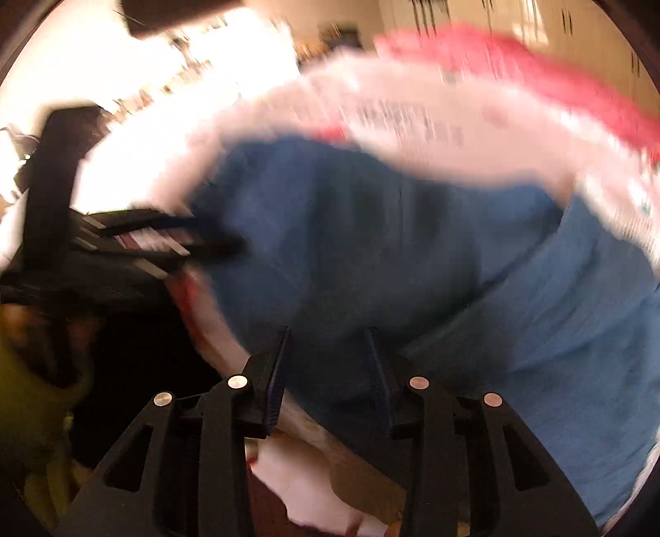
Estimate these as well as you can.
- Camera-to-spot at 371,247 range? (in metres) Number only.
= 0.146
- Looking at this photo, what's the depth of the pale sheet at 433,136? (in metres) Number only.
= 0.258
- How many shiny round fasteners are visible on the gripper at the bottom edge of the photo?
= Four
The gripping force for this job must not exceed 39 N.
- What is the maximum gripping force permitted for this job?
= The maximum permitted gripping force is 39 N.
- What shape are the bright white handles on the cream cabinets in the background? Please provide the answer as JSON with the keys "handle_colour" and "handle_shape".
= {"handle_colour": "black, not white", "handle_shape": "long and thin"}
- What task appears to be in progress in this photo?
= Handling or folding blue fabric
